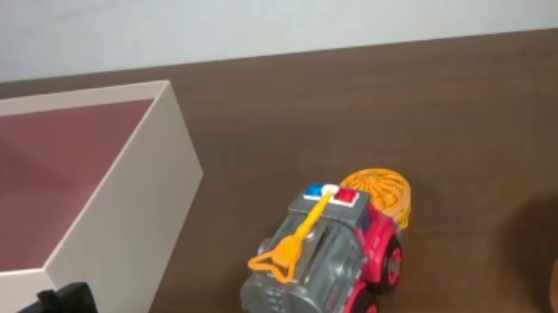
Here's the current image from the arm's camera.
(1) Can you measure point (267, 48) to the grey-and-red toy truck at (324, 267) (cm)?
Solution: ~44.5 cm.
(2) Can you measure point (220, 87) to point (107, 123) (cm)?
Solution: ~18.6 cm.
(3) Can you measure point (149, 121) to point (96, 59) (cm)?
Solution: ~38.1 cm.
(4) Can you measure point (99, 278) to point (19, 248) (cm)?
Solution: ~16.2 cm.
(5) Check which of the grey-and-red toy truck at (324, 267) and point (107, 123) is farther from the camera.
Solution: Point (107, 123).
